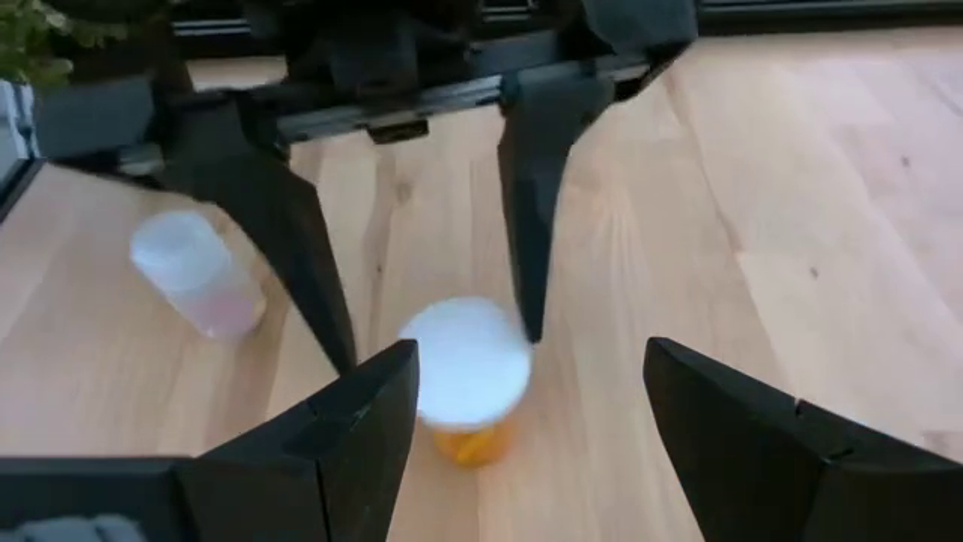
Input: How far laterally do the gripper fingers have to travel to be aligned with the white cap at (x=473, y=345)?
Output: Roughly 14 millimetres to the left.
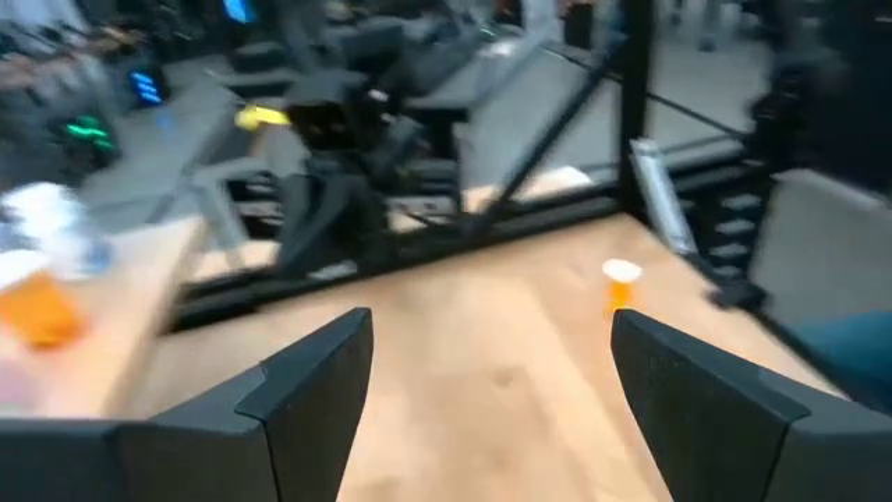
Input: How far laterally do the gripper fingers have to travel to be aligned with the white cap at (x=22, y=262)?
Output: Roughly 317 millimetres to the left.
